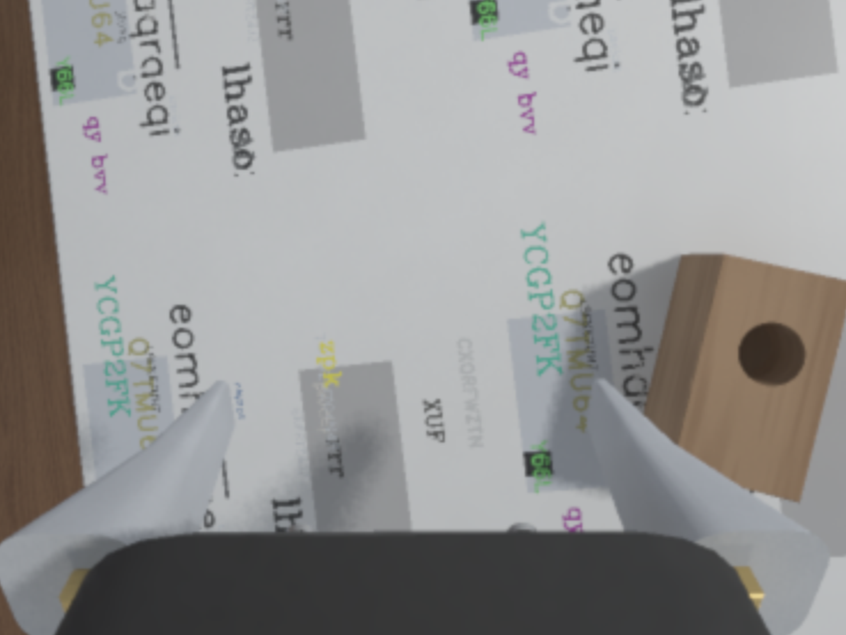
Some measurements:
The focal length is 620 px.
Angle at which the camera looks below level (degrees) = 83
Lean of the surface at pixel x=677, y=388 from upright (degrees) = 1
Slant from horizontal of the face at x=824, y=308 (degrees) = 0
